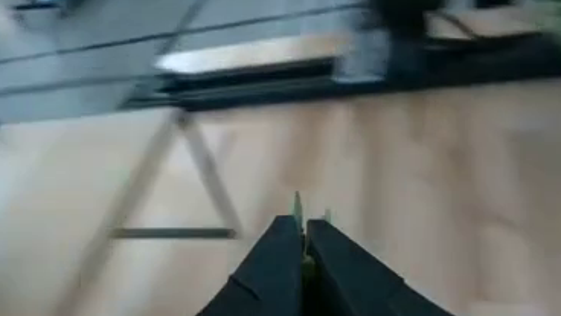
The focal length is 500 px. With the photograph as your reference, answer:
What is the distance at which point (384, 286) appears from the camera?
0.243 feet

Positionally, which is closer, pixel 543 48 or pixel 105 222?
pixel 105 222

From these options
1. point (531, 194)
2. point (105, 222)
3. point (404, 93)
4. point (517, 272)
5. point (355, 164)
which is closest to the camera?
point (105, 222)

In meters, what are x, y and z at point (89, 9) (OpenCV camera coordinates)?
(-1.575, -1.215, 3.955)

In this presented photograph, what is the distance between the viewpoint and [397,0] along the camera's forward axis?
0.496m

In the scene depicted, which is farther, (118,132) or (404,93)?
(404,93)

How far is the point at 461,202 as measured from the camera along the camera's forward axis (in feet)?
1.425

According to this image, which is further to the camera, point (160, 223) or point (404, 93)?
point (404, 93)

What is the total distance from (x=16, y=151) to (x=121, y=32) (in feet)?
10.687

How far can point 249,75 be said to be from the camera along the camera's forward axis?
0.675m

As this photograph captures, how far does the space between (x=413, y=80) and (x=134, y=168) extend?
361 mm

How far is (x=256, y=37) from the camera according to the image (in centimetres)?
285.0

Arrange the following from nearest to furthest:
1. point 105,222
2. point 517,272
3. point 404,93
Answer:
point 105,222 → point 517,272 → point 404,93

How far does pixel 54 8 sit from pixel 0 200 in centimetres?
433.6

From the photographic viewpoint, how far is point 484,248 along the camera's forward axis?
1.295 ft

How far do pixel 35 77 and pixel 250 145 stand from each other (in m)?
3.052

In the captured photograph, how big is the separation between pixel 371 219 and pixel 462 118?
0.163 m

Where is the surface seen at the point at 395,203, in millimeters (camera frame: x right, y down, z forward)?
(103, 41, 453)

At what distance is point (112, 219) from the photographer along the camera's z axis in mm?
296

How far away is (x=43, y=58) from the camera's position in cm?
337.6

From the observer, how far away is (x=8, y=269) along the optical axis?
28.2 centimetres

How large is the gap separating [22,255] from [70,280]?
4.9 cm

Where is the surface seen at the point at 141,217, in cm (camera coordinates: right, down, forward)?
(-14.9, 6.3, 52.0)
